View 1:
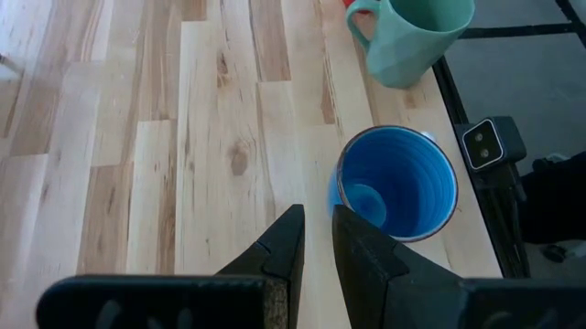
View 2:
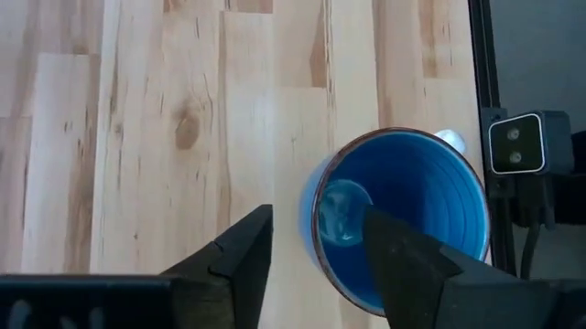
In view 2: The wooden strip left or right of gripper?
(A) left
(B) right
A
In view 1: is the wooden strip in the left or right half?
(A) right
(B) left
B
